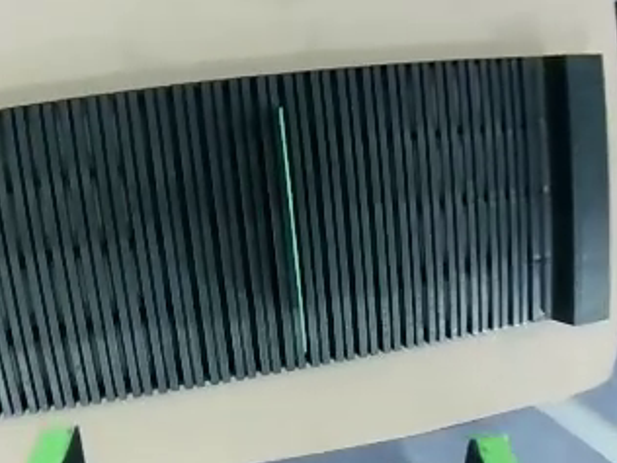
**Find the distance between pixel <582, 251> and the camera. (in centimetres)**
Roughly 43.8 centimetres.

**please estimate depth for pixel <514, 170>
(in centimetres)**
Roughly 44.0 centimetres.

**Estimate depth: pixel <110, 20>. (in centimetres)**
Roughly 38.1 centimetres.

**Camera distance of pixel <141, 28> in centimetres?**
Roughly 38.7 centimetres.

